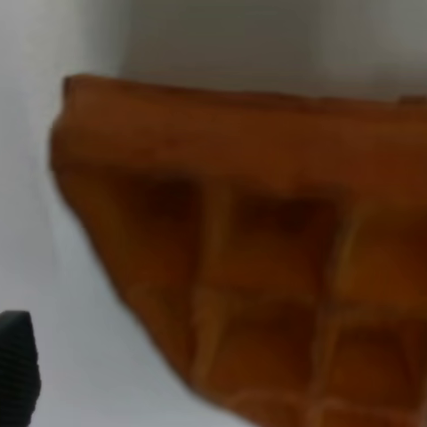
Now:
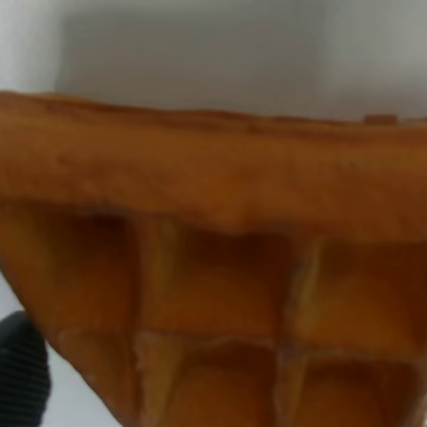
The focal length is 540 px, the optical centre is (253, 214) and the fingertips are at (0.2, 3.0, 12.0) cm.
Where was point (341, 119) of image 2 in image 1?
[378, 100]
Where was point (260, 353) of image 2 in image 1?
[297, 312]
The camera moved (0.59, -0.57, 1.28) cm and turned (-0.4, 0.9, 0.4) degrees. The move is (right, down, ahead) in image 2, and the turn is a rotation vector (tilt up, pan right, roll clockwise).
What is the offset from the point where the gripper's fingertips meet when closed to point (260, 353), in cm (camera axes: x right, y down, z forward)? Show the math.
Same point in image 1: (297, 312)
Lens distortion: small
Without the rotation = (297, 312) rotated by (0.4, -0.9, -0.4) degrees = (289, 308)
Parallax in y = 308 - 353 = -45 px
Pixels from centre = 308 - 214 = 94 px
Depth = (focal length * move down - pixels from centre * move ahead) / parallax = (540 * (-0.57) - 94 * 1.28) / (-45) = (-307.8 - 120.32) / (-45) = -428.12 / (-45) = 9.5 cm
Right of the camera = (x - centre x) * depth / focal length = (260 - 253) * 9.5 / 540 = 0.1 cm
Down from the camera = (y - centre y) * depth / focal length = (353 - 214) * 9.5 / 540 = 2.4 cm
Offset = (right, down, depth) - fingertips = (0.1, 2.4, 9.5) - (0.2, 3.0, 12.0) = (-0.1, -0.6, -2.5) cm
Between the fingers? maybe
